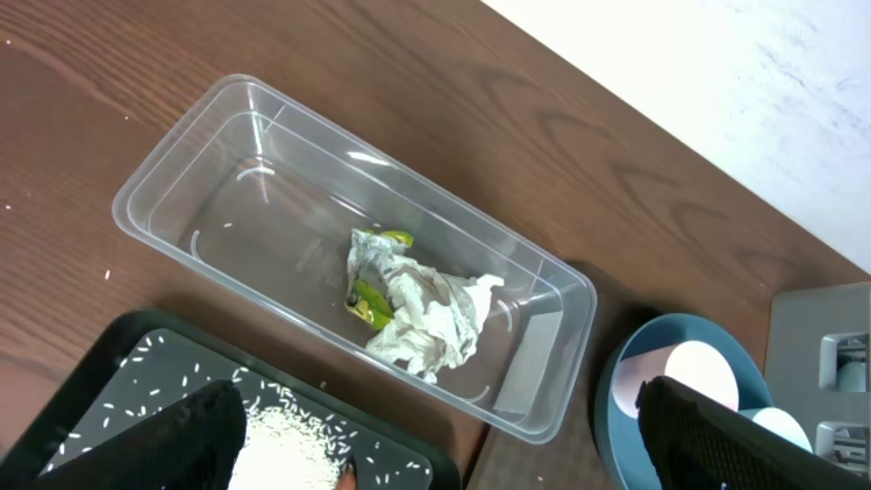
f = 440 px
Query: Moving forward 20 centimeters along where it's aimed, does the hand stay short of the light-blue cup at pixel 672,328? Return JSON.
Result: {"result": true}
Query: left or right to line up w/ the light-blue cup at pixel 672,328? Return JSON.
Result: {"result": "right"}
